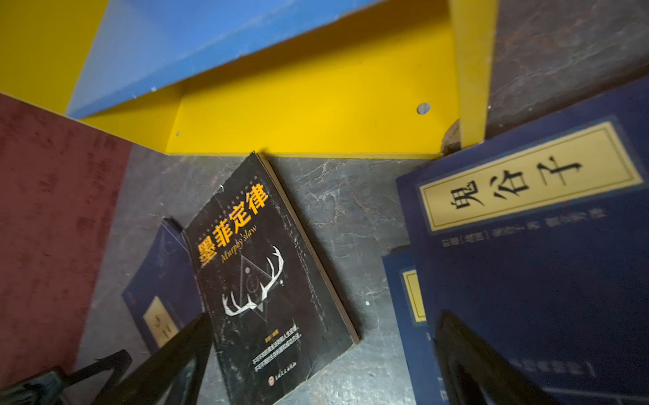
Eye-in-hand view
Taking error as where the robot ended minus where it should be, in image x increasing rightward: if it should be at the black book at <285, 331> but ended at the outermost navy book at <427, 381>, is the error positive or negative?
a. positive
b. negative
a

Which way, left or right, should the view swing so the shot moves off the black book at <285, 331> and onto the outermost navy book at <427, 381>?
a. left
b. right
b

